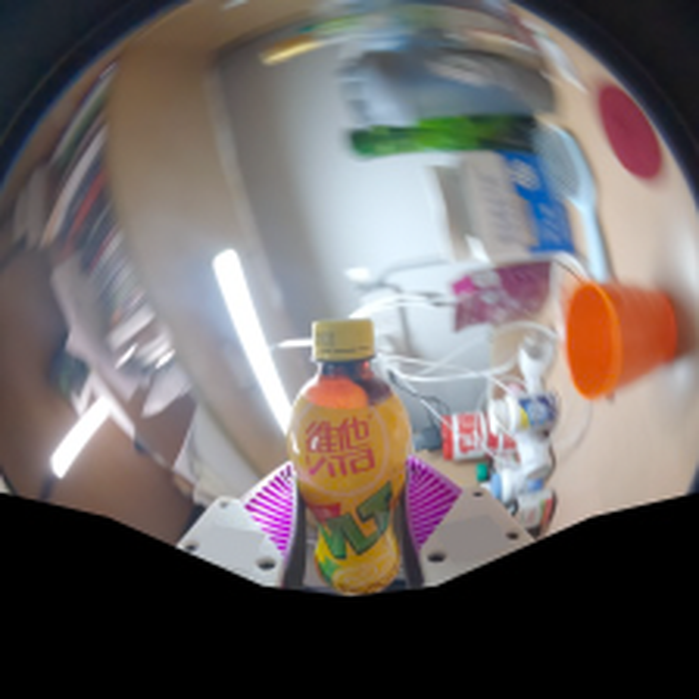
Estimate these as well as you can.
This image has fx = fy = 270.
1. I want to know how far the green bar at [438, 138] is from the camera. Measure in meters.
I'd say 0.234 m.
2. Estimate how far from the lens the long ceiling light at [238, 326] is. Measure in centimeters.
Maybe 30.4 cm.
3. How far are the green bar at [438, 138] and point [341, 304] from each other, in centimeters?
Around 42.7 cm.
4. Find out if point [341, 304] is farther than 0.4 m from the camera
yes
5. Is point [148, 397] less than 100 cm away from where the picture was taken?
yes
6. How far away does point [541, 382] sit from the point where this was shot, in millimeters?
Around 365 mm.
